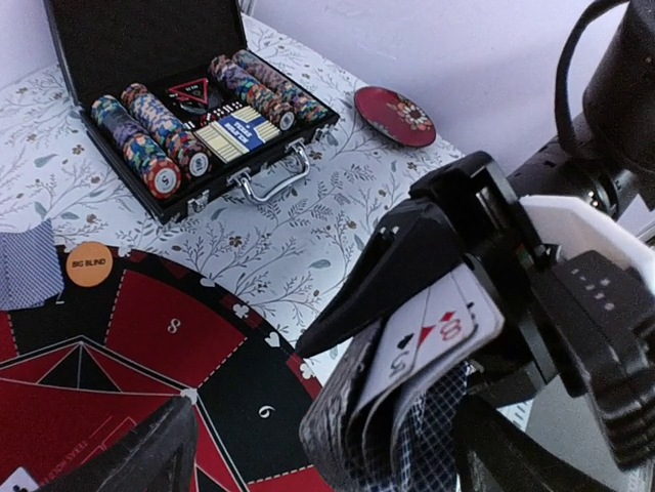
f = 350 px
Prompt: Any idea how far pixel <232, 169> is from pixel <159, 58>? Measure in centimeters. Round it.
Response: 22 centimeters

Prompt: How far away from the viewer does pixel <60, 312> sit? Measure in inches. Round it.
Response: 10 inches

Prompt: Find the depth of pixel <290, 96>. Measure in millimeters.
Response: 459 millimeters

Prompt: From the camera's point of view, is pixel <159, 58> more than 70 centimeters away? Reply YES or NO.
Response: NO

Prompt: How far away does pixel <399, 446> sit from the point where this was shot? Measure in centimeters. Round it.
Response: 8 centimeters

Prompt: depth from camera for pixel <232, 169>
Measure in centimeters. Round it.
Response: 36 centimeters

